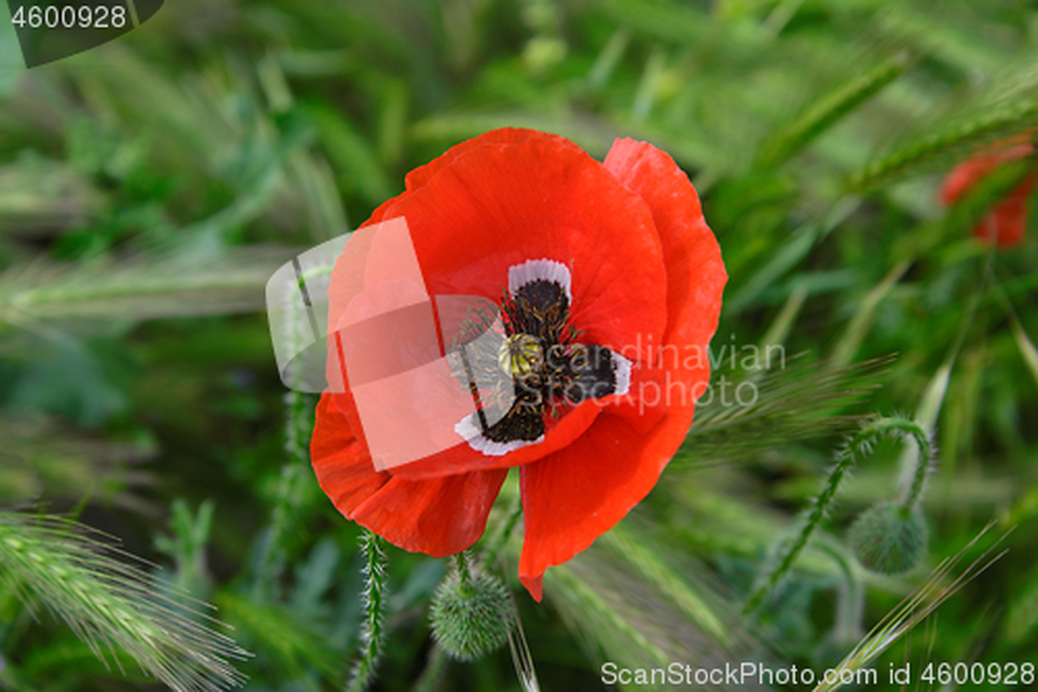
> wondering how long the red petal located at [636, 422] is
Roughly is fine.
About 0.07 m.
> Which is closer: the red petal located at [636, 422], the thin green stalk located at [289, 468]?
The red petal.
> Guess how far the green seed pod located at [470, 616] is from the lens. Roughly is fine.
About 0.17 m.
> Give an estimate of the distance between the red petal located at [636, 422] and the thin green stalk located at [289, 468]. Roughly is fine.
They're about 0.09 m apart.
